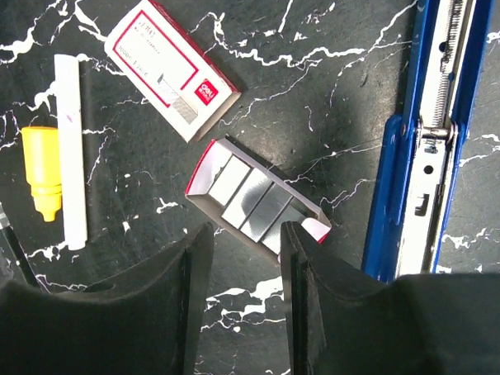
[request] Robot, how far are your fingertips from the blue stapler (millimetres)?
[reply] 85 millimetres
